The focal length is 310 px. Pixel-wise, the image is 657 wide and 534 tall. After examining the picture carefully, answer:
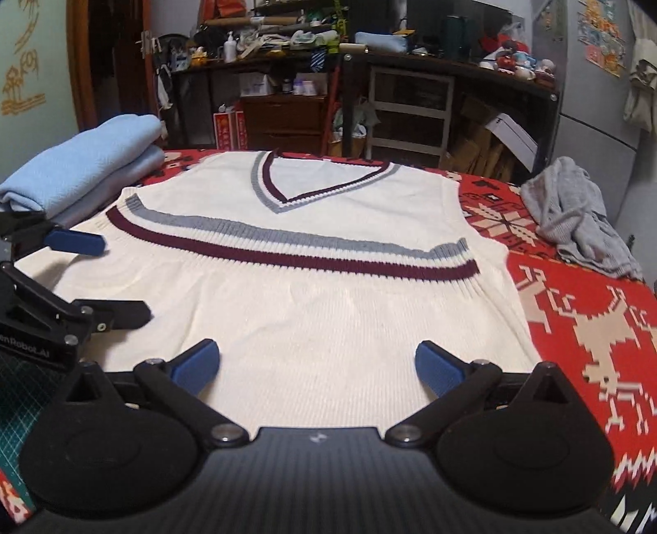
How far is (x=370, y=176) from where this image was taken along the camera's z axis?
0.371 meters

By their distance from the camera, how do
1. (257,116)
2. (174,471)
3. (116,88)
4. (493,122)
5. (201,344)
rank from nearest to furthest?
(174,471) < (201,344) < (493,122) < (257,116) < (116,88)

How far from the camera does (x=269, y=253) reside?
0.733 ft

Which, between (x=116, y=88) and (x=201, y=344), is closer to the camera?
(x=201, y=344)

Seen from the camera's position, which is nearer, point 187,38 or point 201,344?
point 201,344

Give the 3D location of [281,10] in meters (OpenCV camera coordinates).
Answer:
(-0.261, -1.533, 1.325)

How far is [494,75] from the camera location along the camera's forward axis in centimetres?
94.9

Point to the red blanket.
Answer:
(596,329)

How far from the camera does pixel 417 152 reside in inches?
61.55

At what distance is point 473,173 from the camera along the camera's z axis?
1.285m

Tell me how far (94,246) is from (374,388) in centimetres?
24.6

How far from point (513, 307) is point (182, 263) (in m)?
0.244

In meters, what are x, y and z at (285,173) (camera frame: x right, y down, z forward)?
(-0.055, -0.120, 0.376)

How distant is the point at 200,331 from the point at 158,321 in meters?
0.033

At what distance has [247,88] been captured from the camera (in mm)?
1471

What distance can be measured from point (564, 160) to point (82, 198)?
633 millimetres

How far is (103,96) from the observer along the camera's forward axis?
1.897 meters

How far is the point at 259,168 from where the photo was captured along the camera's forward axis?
0.391 meters
